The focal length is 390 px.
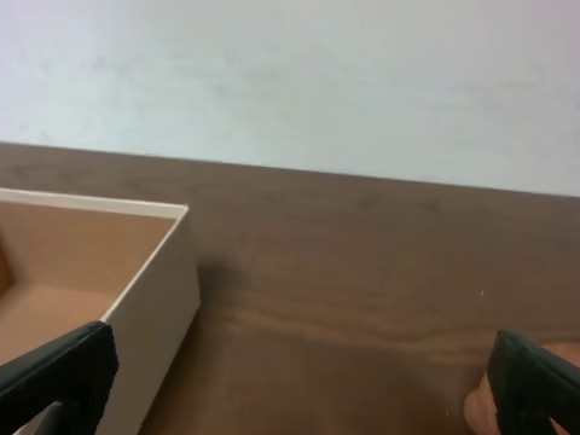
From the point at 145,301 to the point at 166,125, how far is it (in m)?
0.438

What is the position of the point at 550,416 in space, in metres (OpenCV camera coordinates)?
(0.049, 0.038, 0.073)

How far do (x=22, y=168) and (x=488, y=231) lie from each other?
66.7 centimetres

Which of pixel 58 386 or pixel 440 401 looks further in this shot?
pixel 440 401

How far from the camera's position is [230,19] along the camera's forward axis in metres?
0.521

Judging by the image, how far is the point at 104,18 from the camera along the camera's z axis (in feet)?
1.808

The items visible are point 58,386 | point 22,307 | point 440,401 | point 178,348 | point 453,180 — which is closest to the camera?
point 58,386

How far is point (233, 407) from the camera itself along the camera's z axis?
0.270 m

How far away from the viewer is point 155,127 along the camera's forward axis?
622 mm

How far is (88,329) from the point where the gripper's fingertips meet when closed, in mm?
49

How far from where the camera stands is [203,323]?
0.337m

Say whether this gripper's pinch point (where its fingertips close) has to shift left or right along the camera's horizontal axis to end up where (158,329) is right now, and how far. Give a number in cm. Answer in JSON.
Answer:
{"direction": "left", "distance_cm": 8.9}

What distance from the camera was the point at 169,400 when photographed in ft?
0.896

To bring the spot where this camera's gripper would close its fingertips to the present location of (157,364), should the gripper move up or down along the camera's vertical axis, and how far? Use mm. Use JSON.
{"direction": "down", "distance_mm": 65}

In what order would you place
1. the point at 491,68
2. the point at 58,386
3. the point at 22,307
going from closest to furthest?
the point at 58,386, the point at 22,307, the point at 491,68

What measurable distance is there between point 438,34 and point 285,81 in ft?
0.678

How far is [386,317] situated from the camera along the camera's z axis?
34.8 centimetres

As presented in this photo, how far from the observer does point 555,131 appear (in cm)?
52.7

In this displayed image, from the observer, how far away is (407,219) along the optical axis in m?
0.498

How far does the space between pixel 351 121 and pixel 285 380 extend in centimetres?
38.8

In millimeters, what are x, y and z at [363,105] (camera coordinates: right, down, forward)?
(103, -157, 550)

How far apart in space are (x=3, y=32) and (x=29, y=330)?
50.4cm

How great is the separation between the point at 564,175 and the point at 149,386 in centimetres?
59.7

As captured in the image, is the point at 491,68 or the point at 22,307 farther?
the point at 491,68

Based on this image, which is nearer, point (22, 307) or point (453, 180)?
point (22, 307)

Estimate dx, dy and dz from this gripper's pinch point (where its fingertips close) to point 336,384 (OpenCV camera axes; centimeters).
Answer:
(3.3, 8.9, 19.3)

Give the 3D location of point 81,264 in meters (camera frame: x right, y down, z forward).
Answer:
(-0.181, 0.040, 0.341)
